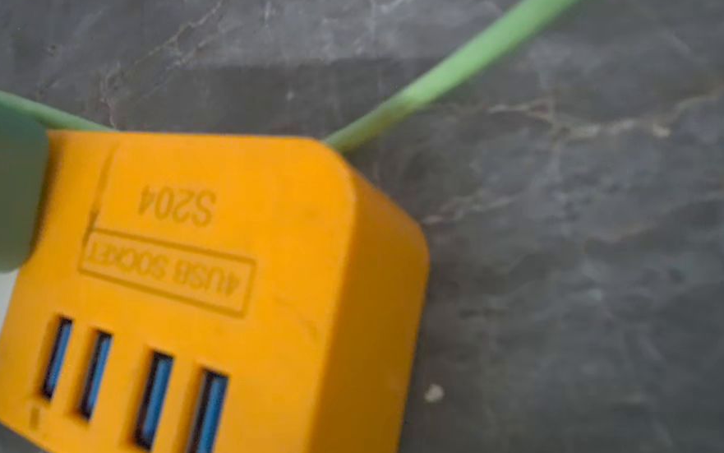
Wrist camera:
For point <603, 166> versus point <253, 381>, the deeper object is point <603, 166>.
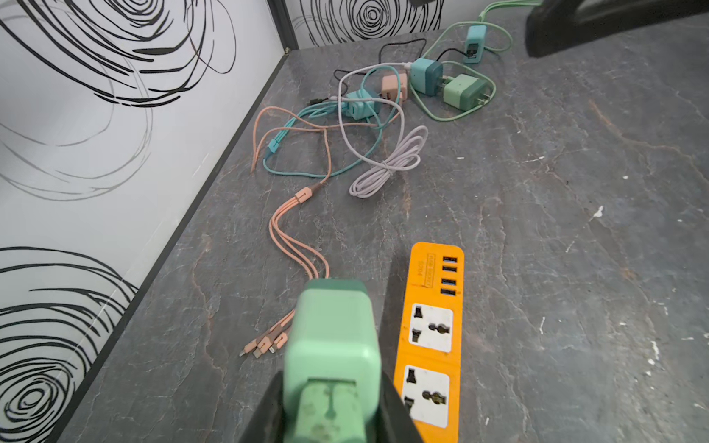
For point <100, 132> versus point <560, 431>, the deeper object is point <100, 132>.
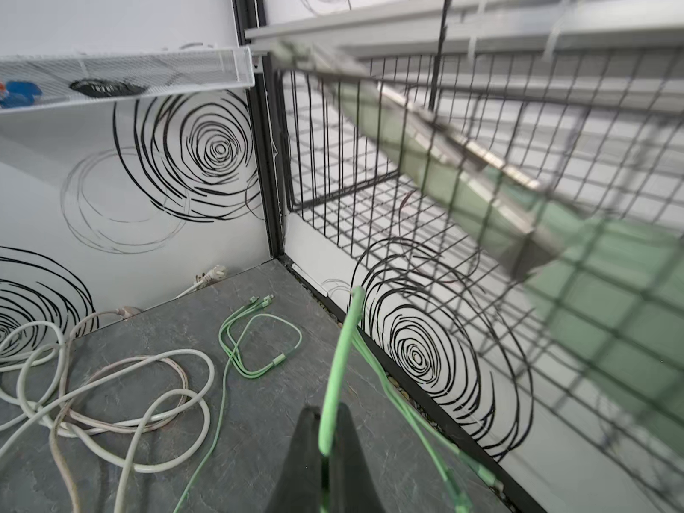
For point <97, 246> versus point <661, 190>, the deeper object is point <97, 246>.
